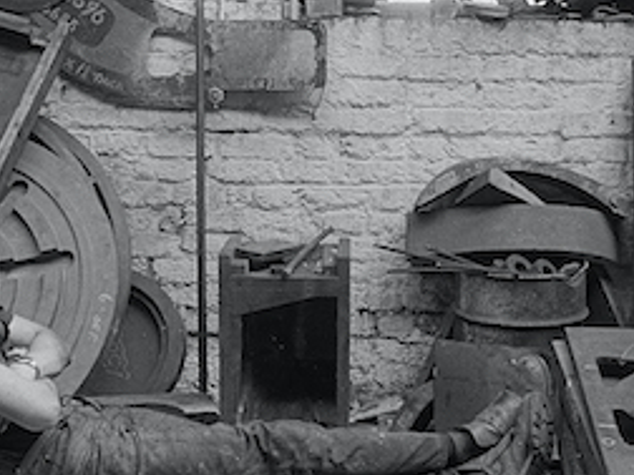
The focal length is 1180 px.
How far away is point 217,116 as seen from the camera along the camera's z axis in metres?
5.05

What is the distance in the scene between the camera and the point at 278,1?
4.99m

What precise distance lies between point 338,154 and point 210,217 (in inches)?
24.4

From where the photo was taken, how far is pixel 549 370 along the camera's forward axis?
4390 mm

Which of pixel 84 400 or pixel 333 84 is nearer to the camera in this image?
pixel 84 400

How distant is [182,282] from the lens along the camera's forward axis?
513cm

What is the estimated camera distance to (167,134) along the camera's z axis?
5042 millimetres

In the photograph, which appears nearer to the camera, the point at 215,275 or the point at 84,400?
the point at 84,400

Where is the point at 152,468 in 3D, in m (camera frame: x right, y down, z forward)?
(-0.44, 0.61, 3.17)

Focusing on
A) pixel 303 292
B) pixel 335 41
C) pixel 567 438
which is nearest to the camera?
pixel 567 438

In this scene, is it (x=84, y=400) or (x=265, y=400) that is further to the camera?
(x=265, y=400)

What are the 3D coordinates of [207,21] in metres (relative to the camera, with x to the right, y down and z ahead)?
(-0.46, -0.92, 4.95)

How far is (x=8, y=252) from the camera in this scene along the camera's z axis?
183 inches

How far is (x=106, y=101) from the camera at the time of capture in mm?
5033

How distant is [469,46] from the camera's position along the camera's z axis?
4.99 m

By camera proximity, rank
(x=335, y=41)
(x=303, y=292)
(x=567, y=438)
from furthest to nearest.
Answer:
(x=335, y=41)
(x=303, y=292)
(x=567, y=438)

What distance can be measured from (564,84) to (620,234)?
0.71 metres

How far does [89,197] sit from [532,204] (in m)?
1.74

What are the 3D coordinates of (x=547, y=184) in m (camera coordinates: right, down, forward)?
(0.94, -0.22, 4.83)

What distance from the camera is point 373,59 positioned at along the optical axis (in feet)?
16.4

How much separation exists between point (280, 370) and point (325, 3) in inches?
61.4

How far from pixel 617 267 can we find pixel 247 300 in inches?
63.8

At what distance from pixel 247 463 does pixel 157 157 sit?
212 centimetres
